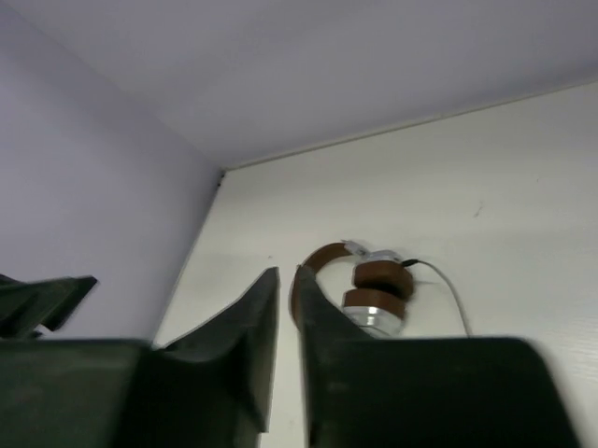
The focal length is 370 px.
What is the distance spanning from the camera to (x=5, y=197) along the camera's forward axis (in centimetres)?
68.1

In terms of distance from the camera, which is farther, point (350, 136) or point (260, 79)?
point (350, 136)

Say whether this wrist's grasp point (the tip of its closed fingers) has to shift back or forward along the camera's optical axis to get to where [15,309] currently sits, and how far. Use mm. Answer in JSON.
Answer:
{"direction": "forward", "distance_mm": 217}

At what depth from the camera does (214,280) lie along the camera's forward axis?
2.547 ft

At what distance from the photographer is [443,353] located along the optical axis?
32 mm

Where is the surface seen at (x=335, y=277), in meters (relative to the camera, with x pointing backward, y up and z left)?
(-0.581, -0.080, -0.055)

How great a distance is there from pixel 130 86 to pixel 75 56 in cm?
11.6

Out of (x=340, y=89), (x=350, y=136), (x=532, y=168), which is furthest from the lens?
(x=350, y=136)

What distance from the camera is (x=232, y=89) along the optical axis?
28.97 inches

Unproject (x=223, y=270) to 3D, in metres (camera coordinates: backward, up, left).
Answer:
(-0.772, -0.091, 0.161)

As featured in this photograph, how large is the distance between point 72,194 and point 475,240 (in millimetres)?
762

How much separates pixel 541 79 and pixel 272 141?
52.8cm

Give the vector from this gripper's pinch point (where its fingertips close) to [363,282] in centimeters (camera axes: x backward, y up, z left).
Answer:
(-32.3, -5.2, -8.6)

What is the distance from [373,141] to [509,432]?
0.69m

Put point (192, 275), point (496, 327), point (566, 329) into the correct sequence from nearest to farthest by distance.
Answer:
point (566, 329) → point (496, 327) → point (192, 275)

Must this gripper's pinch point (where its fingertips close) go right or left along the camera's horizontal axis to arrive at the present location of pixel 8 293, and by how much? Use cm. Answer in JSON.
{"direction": "left", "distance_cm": 29.3}

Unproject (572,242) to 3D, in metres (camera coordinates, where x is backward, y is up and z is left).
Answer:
(-0.401, -0.017, -0.298)

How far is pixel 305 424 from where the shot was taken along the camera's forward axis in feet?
0.20

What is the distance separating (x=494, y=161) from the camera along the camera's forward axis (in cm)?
51.0

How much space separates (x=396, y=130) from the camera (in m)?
0.67

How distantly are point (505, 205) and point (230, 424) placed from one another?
1.622ft

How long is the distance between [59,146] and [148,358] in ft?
2.88

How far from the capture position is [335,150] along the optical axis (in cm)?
74.2

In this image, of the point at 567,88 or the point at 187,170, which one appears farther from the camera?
the point at 187,170

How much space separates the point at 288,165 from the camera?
0.82m

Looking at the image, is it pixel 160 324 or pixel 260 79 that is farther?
pixel 160 324

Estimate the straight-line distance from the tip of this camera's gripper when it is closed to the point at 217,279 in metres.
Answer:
0.65
